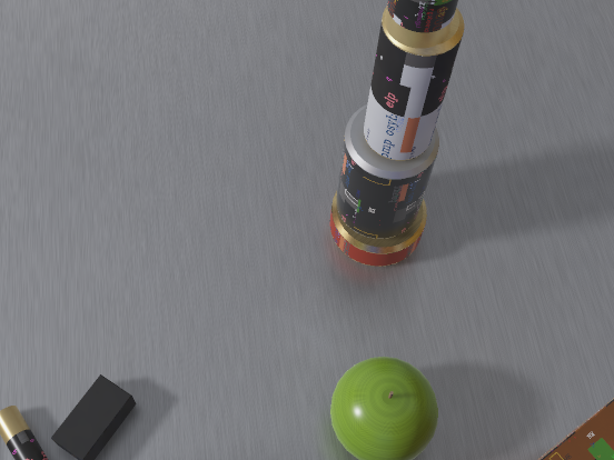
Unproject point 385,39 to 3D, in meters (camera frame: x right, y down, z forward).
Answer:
(0.050, -0.122, 0.539)

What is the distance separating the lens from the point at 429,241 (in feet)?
2.551

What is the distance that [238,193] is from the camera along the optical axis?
79.3 centimetres

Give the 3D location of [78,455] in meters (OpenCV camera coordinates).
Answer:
(-0.176, 0.173, 0.655)

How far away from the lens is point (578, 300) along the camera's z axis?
75.6 centimetres

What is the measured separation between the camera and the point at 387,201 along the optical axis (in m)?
0.674

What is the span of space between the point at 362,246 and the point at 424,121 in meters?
0.169

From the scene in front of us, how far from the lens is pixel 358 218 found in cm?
71.2

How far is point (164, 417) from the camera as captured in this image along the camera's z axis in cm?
69.6

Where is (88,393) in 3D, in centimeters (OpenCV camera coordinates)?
(-17.4, 13.0, 67.7)

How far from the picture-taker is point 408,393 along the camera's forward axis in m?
0.635

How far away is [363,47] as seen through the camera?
87.9 cm

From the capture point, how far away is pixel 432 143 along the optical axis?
653 millimetres
